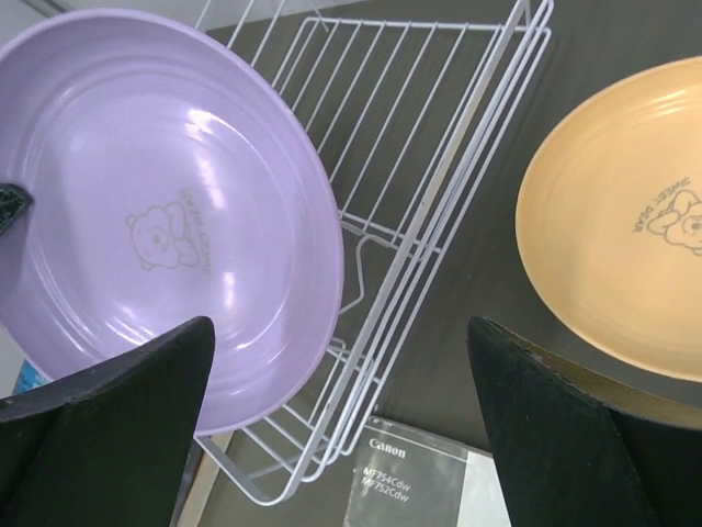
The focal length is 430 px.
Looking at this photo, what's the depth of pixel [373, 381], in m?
0.352
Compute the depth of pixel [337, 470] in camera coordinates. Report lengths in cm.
34.8
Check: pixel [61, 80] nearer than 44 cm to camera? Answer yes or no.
yes
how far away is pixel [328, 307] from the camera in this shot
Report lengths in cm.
17.8
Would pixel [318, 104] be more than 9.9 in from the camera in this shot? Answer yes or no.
yes
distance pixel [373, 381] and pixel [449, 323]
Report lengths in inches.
3.1
